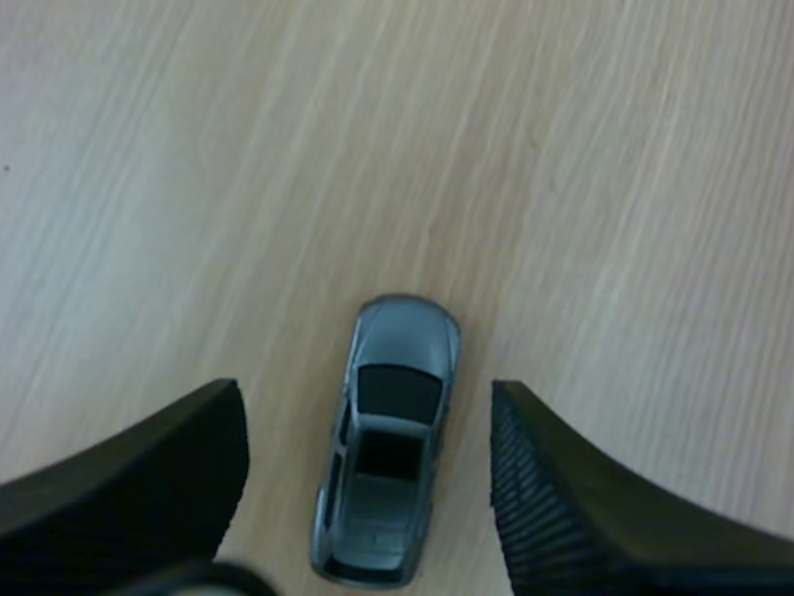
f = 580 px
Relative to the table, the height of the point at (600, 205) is zero centimetres.
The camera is fifteen centimetres above the table.
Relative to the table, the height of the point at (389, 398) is two centimetres.
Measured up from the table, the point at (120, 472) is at seven centimetres.
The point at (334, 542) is two centimetres above the table.
